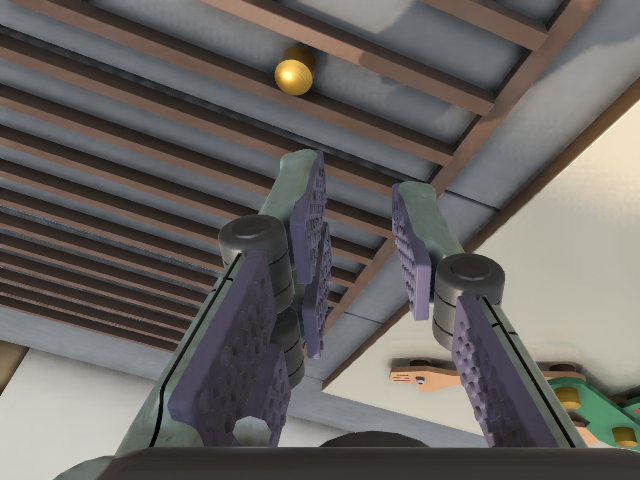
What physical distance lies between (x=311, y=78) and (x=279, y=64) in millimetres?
12

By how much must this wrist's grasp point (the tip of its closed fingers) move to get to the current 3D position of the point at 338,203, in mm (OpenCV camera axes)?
(-3, -17, 84)

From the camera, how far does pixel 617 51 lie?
143 mm

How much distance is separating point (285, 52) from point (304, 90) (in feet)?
0.050

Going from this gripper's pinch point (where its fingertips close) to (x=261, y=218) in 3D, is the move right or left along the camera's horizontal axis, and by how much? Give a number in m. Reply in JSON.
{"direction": "left", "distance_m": 0.026}

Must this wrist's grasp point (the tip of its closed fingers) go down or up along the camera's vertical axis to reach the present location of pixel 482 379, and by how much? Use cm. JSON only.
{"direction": "down", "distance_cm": 2.7}

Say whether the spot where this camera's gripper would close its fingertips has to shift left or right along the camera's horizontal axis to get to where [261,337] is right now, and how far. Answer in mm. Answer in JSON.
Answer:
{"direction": "left", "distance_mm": 24}

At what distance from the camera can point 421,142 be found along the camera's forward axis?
0.174m

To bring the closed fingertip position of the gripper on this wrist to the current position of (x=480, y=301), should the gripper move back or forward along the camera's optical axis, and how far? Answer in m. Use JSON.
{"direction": "back", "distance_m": 0.043}

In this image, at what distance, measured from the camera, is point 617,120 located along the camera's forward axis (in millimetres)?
151

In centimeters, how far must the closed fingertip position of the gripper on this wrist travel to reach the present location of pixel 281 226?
4.4

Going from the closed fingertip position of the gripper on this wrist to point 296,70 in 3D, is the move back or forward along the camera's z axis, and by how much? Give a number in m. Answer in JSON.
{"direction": "forward", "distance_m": 0.020}

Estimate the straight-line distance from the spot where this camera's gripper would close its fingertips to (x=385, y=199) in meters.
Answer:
0.084

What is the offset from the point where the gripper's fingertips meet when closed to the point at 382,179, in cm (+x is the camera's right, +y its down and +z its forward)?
(1.6, -2.6, 6.3)

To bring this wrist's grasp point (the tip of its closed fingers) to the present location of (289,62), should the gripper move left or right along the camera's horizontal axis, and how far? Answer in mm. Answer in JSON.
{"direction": "left", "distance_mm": 24}

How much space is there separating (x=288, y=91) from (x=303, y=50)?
0.015 meters

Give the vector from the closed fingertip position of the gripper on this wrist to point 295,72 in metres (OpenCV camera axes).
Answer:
(-0.021, -0.058, 0.021)

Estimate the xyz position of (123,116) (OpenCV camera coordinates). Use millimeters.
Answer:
(-90, -57, 196)

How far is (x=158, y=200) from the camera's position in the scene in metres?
0.239

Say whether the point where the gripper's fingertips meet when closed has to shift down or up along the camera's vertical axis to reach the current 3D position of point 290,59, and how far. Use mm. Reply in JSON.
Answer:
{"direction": "up", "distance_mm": 63}
